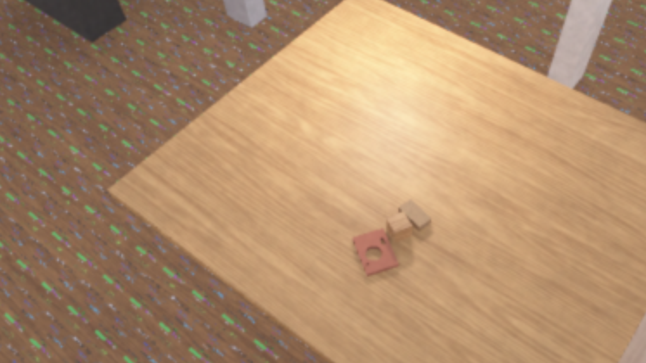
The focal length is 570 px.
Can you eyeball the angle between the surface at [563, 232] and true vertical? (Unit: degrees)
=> 90 deg
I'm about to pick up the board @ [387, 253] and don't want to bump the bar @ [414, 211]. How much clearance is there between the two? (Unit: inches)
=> 2.1 in
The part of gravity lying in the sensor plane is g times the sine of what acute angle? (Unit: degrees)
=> 38 deg
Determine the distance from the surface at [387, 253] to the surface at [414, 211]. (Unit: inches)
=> 4.3 in
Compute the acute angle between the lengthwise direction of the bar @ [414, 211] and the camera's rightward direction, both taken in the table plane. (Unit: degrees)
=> 54 deg
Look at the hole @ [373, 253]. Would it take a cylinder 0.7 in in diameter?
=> yes
